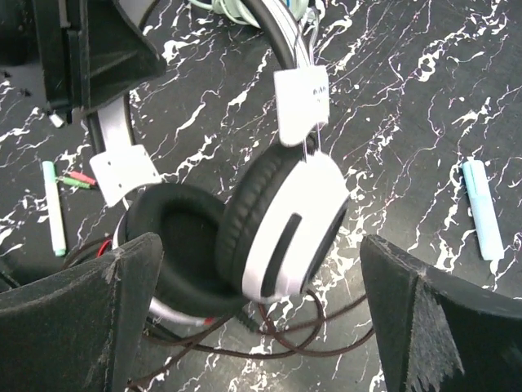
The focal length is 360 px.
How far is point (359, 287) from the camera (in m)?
0.403
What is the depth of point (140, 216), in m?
0.218
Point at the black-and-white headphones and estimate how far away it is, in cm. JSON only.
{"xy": [271, 232], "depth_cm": 17.9}
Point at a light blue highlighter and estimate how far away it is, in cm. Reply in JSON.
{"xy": [472, 167], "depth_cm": 41.6}
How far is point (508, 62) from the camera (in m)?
0.466
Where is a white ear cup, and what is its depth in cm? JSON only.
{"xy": [311, 196], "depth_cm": 18.4}
